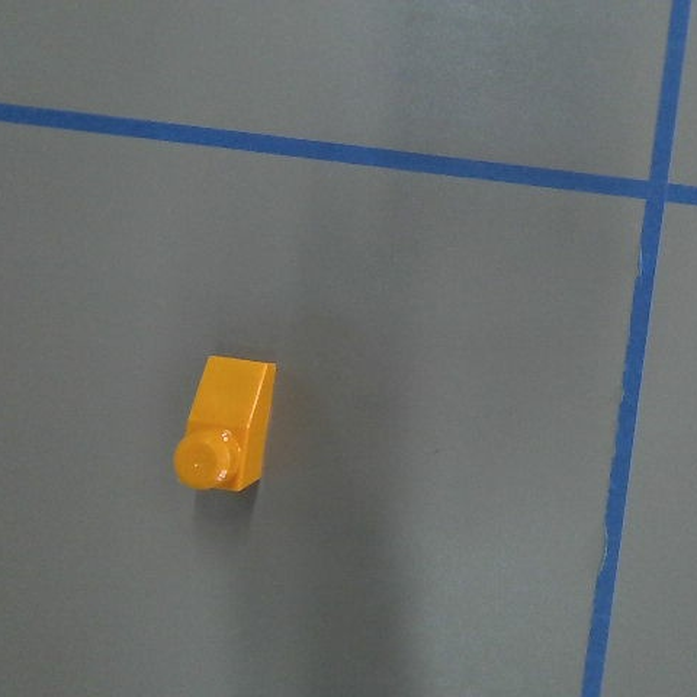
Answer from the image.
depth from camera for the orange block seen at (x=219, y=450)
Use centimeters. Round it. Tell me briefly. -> The camera is separated from the orange block seen at (x=219, y=450) by 31 centimeters.
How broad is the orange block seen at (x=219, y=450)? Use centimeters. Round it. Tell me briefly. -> Width-wise, the orange block seen at (x=219, y=450) comes in at 4 centimeters.
